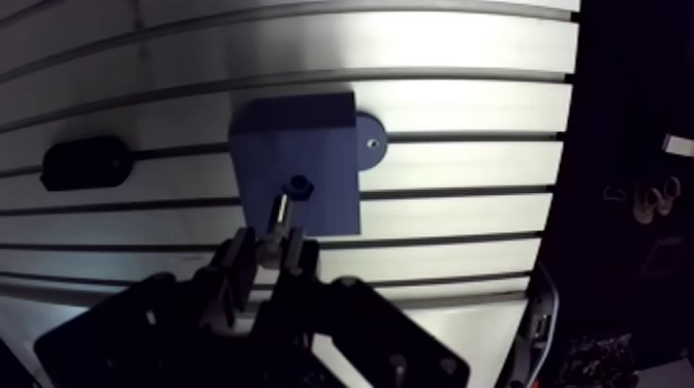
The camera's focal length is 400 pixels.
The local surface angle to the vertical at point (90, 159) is 67°.
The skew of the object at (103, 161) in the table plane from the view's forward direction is 87°.
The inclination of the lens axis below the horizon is 59°.
